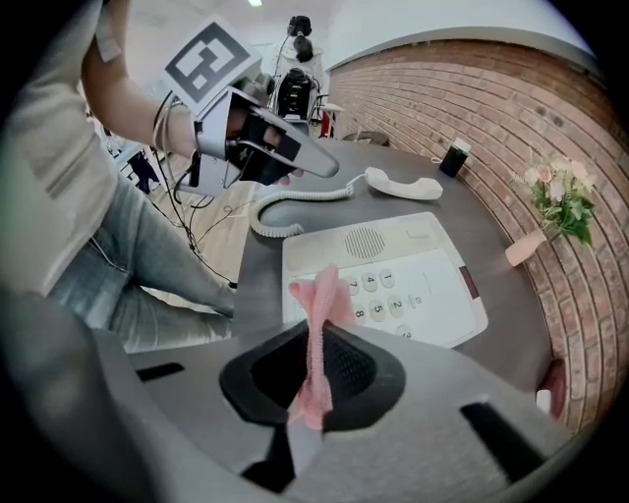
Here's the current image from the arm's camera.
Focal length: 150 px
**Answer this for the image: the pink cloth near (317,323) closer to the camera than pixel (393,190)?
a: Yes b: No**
a

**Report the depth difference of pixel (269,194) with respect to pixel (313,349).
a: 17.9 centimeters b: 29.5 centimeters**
a

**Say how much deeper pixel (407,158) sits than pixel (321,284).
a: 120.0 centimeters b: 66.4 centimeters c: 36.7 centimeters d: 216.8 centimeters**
c

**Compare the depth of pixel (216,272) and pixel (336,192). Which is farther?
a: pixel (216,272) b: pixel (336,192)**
a

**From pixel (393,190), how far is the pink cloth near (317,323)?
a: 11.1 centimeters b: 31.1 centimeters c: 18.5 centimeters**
b

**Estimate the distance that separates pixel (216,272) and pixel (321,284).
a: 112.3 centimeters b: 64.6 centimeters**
a

